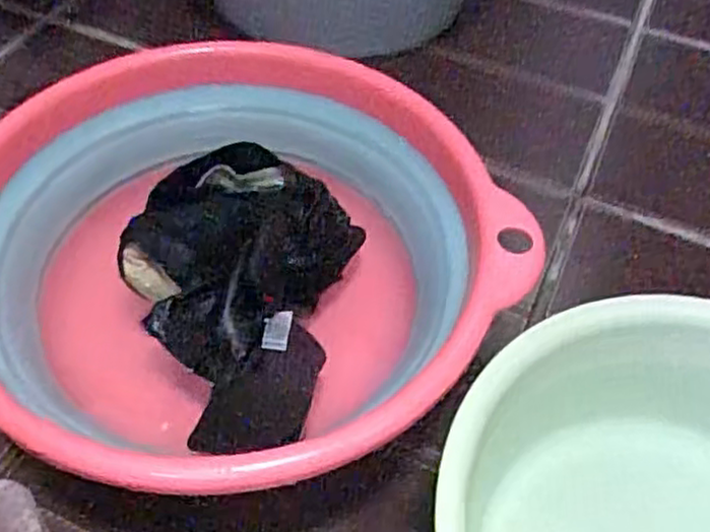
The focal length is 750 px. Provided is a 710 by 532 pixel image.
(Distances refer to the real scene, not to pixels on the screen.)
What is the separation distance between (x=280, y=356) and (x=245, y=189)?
136 mm

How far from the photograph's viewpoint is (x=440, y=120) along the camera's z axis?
22.53 inches

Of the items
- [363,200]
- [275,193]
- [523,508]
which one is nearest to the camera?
[523,508]

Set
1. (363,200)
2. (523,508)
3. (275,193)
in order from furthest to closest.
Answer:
(363,200) → (275,193) → (523,508)

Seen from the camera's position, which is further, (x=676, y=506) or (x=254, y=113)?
(x=254, y=113)

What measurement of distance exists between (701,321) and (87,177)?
43.8 centimetres

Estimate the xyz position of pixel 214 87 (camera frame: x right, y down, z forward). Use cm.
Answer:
(-11.4, -14.5, 60.7)

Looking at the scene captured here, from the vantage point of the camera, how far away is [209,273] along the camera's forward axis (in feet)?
1.640

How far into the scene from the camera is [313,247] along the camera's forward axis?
52.8 centimetres

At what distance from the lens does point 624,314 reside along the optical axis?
0.472 metres

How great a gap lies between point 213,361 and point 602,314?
247mm

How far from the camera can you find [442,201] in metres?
0.559

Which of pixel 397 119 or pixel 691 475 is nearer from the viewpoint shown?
pixel 691 475

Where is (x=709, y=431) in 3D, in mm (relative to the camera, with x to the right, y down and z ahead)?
(227, 106, 479)

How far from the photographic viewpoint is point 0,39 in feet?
3.065

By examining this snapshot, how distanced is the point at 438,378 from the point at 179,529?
215mm

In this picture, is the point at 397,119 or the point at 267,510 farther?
the point at 397,119

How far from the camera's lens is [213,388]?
0.465m

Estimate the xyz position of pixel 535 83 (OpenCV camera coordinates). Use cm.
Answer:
(22.4, -22.6, 92.8)

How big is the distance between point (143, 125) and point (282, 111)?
0.111 m

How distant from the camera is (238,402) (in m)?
0.468

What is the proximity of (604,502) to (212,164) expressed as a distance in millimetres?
346

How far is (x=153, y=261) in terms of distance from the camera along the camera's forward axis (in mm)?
496
